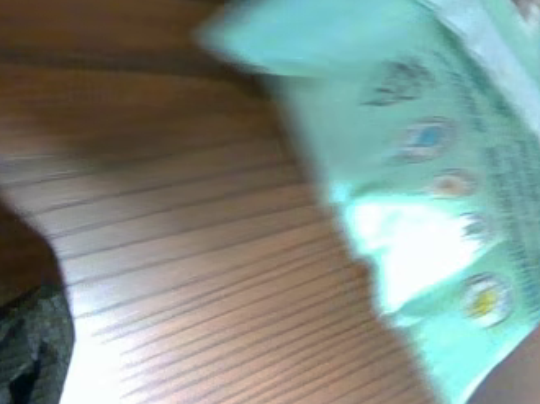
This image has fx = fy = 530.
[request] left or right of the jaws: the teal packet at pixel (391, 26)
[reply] Pretty sure it's right.
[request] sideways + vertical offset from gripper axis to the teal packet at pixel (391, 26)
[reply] The gripper should go 1.3 centimeters right and 4.6 centimeters up.
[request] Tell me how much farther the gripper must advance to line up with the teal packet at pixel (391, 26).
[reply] 3.3 centimeters forward.
